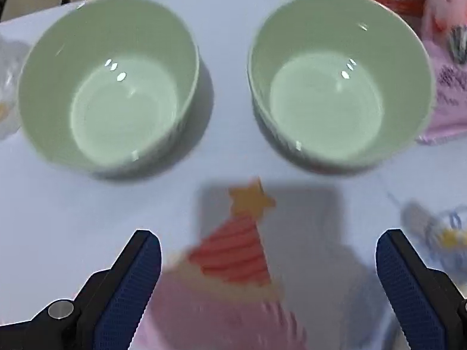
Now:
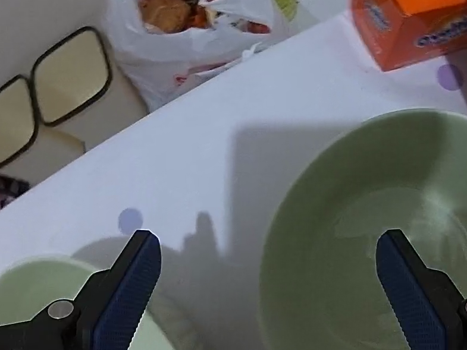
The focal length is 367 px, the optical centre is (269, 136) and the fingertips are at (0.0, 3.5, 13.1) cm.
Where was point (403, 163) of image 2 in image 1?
[335, 34]
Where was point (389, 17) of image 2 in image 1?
out of view
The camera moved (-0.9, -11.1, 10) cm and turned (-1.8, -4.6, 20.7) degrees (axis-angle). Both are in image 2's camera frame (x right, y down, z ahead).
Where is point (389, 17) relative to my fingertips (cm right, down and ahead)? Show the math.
Match in image 1: out of view, so can't triangulate
Estimated depth ≈ 15.2 cm
Right of the camera ≈ 5.3 cm
Down from the camera ≈ -5.3 cm
Offset = (right, down, depth) − fingertips = (5.3, -5.3, 15.2) − (0.0, 3.5, 13.1) = (5.3, -8.8, 2.1) cm
Between the fingers? no
